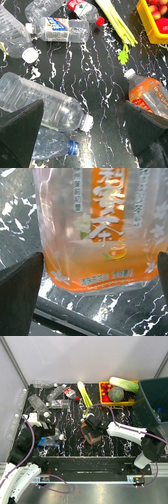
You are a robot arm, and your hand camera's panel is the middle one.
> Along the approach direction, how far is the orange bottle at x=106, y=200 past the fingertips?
11mm
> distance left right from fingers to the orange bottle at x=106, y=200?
right 4mm
